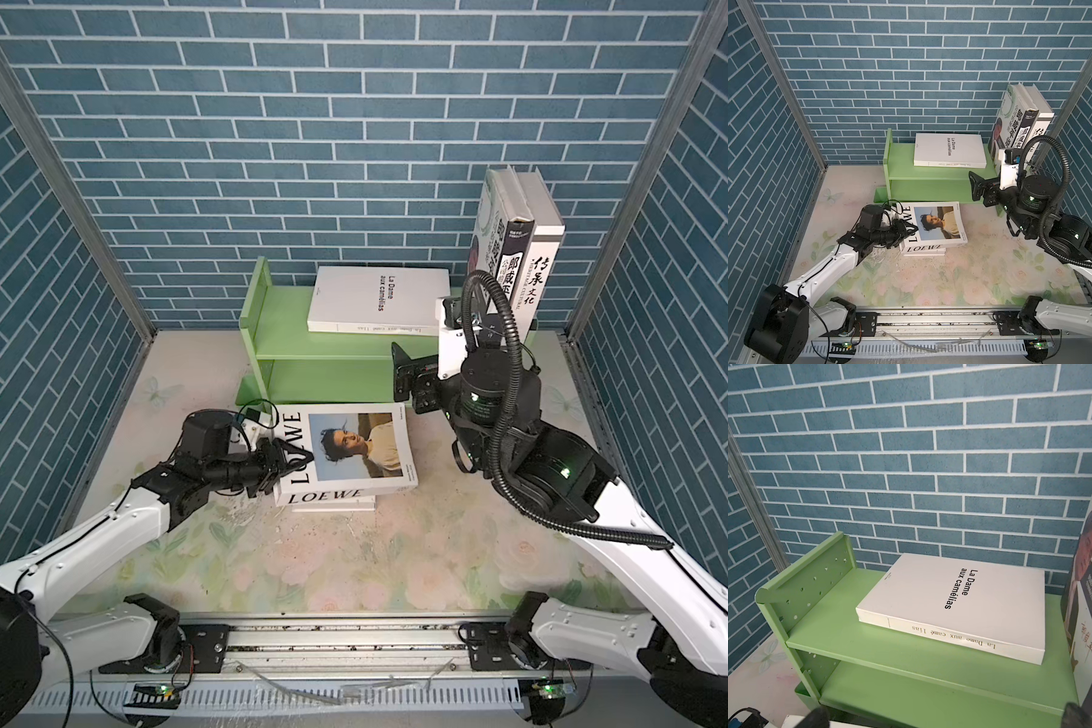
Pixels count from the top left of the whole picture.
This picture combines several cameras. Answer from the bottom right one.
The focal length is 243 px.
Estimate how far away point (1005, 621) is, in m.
0.333
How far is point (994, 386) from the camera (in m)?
0.431
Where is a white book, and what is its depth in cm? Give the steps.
Location: (956, 607)
Endpoints: (881, 578), (1044, 618)
Size in pixels = sqrt((1044 - 881)**2 + (618 - 578)**2) = 168 px
Physical size ~ 26.7 cm
Depth = focal length * physical size / size in pixels = 243 * 26.7 / 168 = 38.6 cm
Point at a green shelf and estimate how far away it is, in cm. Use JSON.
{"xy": [926, 700], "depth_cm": 44.3}
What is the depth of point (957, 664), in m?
0.317
